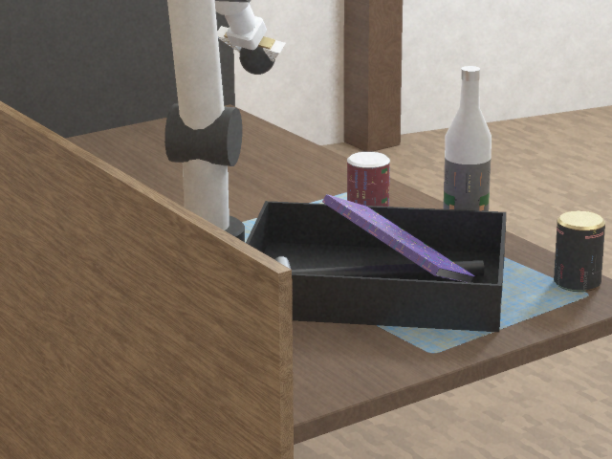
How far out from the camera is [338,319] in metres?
2.32

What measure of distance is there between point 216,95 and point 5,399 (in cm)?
76.4

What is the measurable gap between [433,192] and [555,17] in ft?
3.18

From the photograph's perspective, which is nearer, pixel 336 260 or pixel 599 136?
pixel 336 260

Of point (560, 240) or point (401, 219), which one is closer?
point (560, 240)

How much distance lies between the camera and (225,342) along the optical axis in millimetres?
2087

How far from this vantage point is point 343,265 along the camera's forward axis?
252.3 centimetres

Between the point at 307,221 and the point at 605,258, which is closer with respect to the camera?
the point at 307,221

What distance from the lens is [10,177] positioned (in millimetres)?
2593

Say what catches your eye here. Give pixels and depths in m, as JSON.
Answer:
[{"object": "can", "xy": [368, 179], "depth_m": 2.663}, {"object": "bottle", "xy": [468, 150], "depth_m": 2.524}]

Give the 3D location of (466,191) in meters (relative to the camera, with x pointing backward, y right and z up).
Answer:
(-2.551, 0.263, 0.062)

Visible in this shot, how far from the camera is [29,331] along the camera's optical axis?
2.68 meters

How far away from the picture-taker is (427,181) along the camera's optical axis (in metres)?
4.80

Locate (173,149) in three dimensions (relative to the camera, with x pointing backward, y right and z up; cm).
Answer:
(-251.2, -21.4, 12.9)

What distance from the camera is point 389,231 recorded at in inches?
94.23

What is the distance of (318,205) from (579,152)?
8.595 feet

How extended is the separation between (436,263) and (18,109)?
1.09 meters

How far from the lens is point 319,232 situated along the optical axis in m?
2.60
